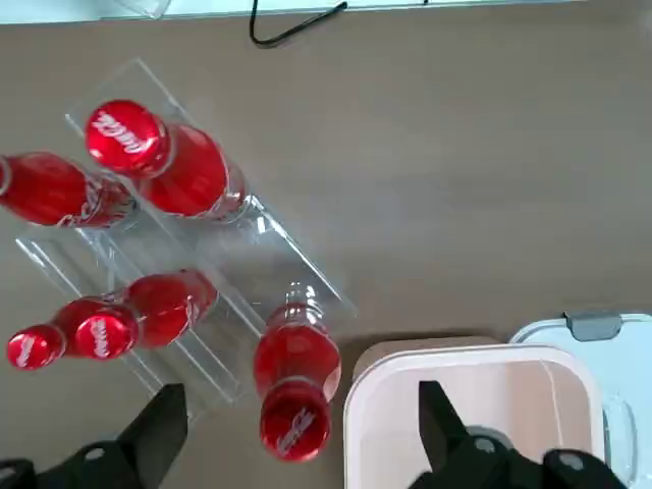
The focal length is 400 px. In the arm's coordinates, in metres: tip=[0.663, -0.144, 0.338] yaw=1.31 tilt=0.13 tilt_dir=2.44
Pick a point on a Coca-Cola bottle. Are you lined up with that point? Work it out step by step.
Coca-Cola bottle: at (294, 379)
Spot straight below the gripper: (306, 359)
Error right in the picture: about -0.004 m
Error up in the picture: about -0.003 m
Picture right, in the arm's axes = (cos(yaw), sin(yaw)) = (cos(1.31), sin(1.31)) = (0.258, 0.966)
Picture up, in the arm's axes = (-sin(yaw), cos(yaw)) = (-0.966, 0.258)
Move = error right * picture right + error up * picture up = -0.004 * (0.258, 0.966) + (-0.003) * (-0.966, 0.258) = (0.002, -0.005) m
New position = tip + move = (0.663, -0.144) + (0.002, -0.005) = (0.665, -0.149) m
Distance to move = sqrt(0.002^2 + (-0.005)^2) = 0.005 m
Lined up (within 0.02 m)? 0.005 < 0.02, so yes
